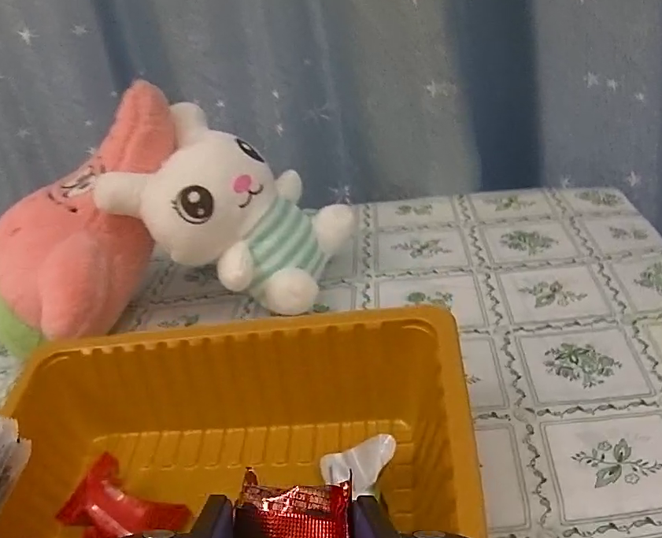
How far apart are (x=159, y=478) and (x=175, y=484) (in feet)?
0.045

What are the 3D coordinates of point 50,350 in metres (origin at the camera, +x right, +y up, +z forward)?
(-0.185, -0.050, 0.356)

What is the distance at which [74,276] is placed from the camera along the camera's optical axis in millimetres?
393

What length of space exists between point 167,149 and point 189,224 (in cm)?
7.9

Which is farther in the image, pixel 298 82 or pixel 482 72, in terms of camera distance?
pixel 298 82

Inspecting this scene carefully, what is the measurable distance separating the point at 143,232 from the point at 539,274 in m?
0.329

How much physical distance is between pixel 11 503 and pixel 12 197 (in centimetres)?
76.0

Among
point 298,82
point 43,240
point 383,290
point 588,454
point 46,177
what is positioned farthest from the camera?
point 46,177

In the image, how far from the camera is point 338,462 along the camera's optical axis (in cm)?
30.6

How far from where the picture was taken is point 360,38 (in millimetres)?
598

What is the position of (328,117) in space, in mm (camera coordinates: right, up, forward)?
(-1, 188, 716)

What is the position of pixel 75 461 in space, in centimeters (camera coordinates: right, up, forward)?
(-16.9, -12.3, 34.7)

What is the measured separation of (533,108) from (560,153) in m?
0.061

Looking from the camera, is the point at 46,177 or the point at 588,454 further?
the point at 46,177

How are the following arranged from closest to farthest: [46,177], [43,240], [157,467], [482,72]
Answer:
1. [157,467]
2. [43,240]
3. [482,72]
4. [46,177]

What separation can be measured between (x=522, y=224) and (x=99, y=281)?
0.385 m

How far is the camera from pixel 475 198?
0.618 m

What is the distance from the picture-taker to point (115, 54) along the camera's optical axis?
30.44 inches

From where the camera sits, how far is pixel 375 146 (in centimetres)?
65.8

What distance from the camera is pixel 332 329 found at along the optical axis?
0.332 meters

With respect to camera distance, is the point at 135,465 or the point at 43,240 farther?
the point at 43,240

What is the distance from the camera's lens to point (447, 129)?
0.591m

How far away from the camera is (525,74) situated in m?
0.622
